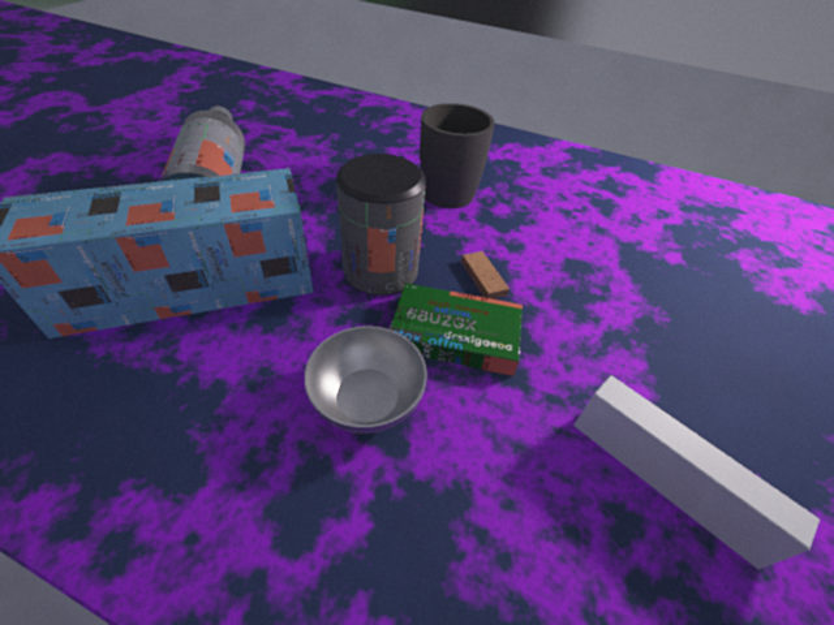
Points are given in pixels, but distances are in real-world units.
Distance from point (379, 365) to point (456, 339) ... 6.6 centimeters
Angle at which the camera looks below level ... 47°
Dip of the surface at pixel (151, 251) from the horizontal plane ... 90°
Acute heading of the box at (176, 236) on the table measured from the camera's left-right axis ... 18°
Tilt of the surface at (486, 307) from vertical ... 90°
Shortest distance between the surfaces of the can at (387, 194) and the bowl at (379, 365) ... 6.5 centimeters
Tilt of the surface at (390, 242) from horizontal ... 90°
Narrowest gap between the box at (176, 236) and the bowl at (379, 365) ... 8.4 centimeters
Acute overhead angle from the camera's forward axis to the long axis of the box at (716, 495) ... 48°
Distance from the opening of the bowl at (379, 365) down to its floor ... 3.0 centimeters
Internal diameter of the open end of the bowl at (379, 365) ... 8.4 centimeters
